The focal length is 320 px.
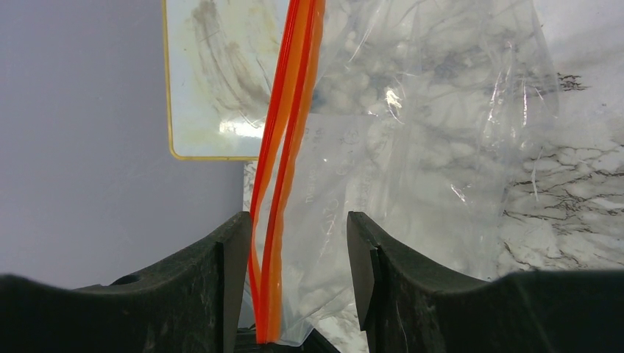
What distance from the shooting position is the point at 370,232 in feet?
0.371

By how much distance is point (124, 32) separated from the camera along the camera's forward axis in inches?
21.23

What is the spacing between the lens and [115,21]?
0.529 meters

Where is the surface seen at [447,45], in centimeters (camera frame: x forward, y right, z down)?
(30.2, 12.6, -12.7)

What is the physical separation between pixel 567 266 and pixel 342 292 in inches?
11.00

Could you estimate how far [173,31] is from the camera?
46.1 centimetres

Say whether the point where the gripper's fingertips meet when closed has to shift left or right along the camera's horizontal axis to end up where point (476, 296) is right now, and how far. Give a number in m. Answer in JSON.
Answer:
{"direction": "right", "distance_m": 0.028}

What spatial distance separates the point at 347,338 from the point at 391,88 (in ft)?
1.123

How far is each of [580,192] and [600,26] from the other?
11.4 cm

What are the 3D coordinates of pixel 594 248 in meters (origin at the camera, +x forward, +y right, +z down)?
(0.225, 0.200, 0.050)

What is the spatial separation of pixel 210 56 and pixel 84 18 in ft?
0.776

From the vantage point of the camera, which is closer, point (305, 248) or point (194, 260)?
point (194, 260)

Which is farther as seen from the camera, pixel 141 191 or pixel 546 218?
pixel 141 191

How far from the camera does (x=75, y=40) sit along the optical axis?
0.504 m

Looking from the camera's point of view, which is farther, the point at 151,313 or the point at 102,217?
the point at 102,217

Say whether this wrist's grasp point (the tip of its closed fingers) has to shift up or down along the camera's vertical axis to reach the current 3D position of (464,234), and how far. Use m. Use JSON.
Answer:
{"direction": "down", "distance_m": 0.034}

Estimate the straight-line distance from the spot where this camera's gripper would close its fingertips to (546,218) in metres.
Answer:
0.213

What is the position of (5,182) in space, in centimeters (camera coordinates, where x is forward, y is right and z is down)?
(49.1, -48.1, 0.5)

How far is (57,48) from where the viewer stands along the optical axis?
19.44 inches

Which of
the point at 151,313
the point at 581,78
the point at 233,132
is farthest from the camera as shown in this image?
the point at 233,132

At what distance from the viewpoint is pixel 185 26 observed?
0.458 m

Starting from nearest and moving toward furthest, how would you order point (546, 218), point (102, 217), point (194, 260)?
point (194, 260) < point (546, 218) < point (102, 217)

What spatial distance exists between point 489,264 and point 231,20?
44.0 cm

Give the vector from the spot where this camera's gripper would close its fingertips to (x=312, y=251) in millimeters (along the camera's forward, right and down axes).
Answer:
(326, 4, 91)

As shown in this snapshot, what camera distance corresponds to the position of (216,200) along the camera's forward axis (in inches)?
27.65

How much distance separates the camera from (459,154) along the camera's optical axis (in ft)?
0.983
